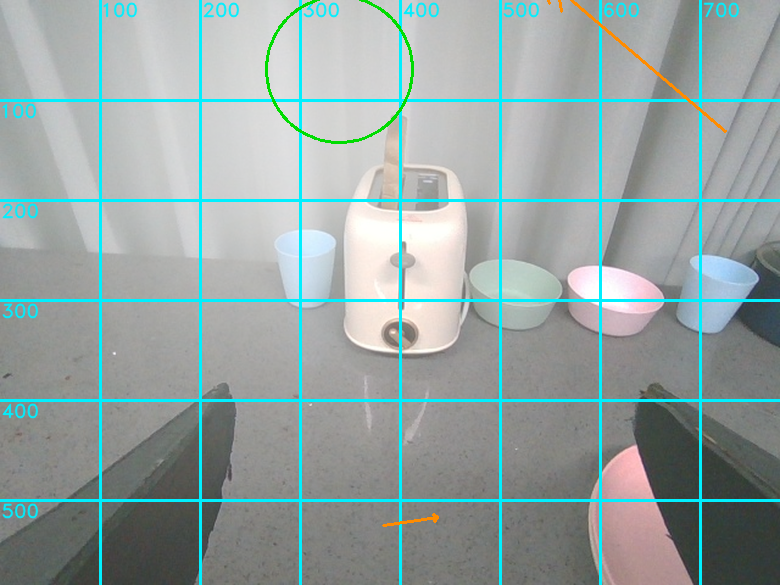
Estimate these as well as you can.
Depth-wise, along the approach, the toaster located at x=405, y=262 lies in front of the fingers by 333 millimetres.
